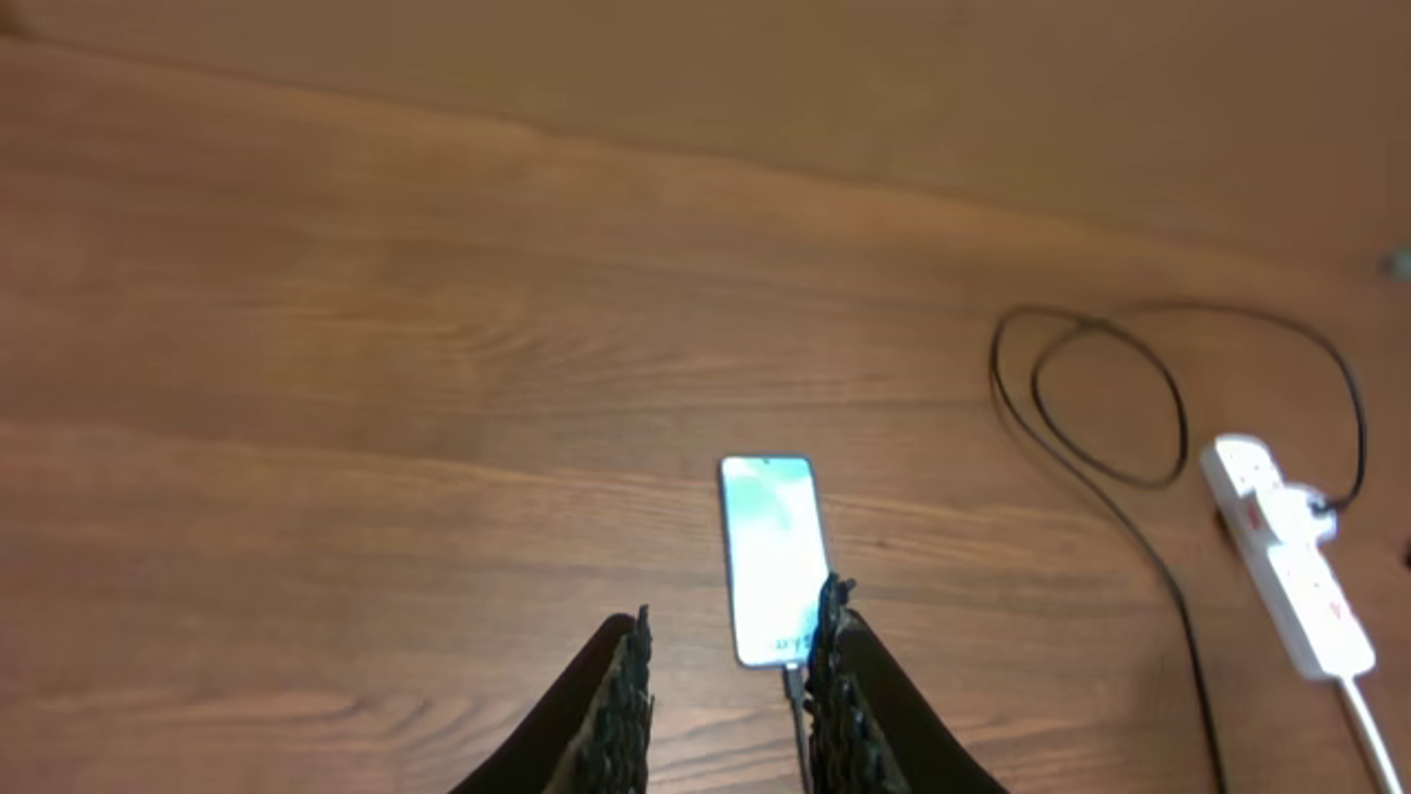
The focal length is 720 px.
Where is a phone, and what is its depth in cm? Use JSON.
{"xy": [777, 554], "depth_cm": 53.2}
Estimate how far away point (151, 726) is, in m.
0.410
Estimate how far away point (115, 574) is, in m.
0.444
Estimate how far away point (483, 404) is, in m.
0.553
